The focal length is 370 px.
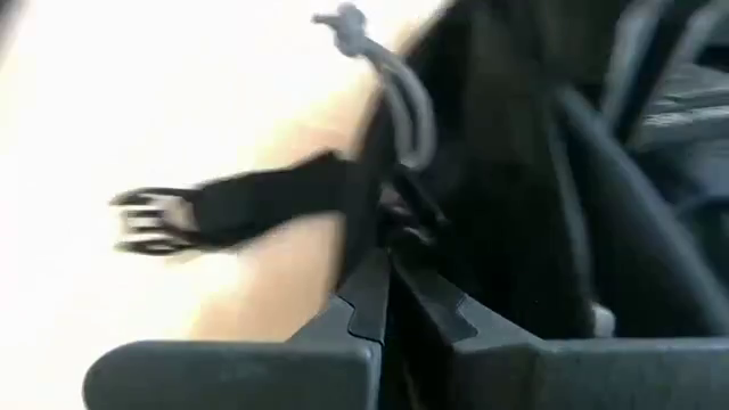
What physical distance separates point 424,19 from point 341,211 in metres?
0.118

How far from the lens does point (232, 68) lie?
0.167 meters

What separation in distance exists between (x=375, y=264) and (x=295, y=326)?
7.0cm

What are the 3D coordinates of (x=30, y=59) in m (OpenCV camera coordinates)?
(-0.134, -0.059, 0.148)

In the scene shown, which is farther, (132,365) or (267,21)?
(267,21)

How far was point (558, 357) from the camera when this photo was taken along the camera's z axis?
0.119 feet

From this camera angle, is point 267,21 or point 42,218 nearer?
point 42,218

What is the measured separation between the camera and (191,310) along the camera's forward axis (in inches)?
5.52

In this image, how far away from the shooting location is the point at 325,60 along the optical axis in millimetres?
179

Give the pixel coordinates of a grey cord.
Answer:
[392, 103]

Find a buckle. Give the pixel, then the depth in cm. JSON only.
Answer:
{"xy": [171, 216], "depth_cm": 14.6}

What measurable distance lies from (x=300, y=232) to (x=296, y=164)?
0.030 meters

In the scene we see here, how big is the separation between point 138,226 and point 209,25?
0.316 ft

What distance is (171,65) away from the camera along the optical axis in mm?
161

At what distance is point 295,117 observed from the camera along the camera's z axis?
16.9 centimetres

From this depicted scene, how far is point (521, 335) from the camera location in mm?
60

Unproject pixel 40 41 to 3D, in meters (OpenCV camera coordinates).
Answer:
(-0.133, -0.068, 0.151)

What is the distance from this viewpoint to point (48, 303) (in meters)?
0.130

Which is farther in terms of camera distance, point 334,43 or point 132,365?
point 334,43
